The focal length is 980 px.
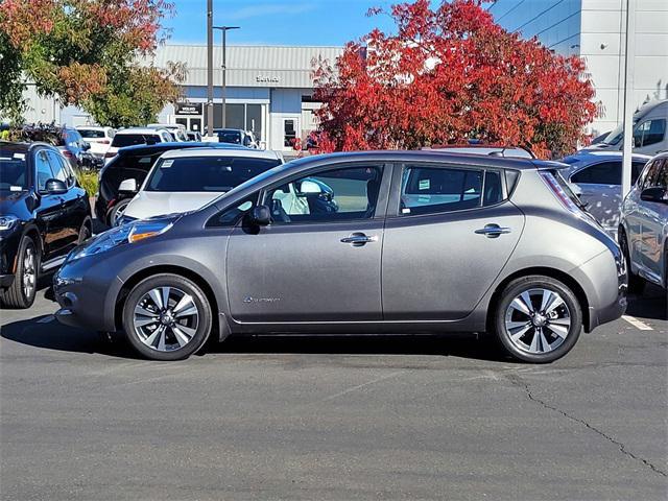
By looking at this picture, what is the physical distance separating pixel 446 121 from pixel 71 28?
8527mm

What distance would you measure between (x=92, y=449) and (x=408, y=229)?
314cm

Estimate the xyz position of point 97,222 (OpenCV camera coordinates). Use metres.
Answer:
(-4.44, -0.52, 18.42)

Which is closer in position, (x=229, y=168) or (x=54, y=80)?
(x=229, y=168)

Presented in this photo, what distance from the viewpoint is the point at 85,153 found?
102 feet

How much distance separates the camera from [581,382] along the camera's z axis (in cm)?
737

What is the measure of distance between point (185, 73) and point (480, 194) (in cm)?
3030

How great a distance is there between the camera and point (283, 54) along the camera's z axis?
203ft

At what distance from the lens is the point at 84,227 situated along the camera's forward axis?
12469 mm

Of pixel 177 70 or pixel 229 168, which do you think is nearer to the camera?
pixel 229 168

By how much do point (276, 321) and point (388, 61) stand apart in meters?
9.71

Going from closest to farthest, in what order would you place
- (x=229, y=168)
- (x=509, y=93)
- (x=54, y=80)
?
1. (x=229, y=168)
2. (x=509, y=93)
3. (x=54, y=80)

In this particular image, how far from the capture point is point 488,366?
780 cm

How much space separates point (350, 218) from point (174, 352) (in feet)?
5.75

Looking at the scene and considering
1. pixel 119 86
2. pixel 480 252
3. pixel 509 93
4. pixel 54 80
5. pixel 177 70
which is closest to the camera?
pixel 480 252

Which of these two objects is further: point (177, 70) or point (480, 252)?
point (177, 70)

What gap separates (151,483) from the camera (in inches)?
201

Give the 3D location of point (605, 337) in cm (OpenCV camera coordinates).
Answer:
(254, 82, 919)

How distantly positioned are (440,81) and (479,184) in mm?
8454

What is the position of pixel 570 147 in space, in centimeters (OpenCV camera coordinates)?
(412, -179, 1712)

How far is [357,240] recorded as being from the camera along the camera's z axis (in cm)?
766

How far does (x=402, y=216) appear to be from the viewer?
7801 millimetres

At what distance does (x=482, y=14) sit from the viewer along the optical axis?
17234mm
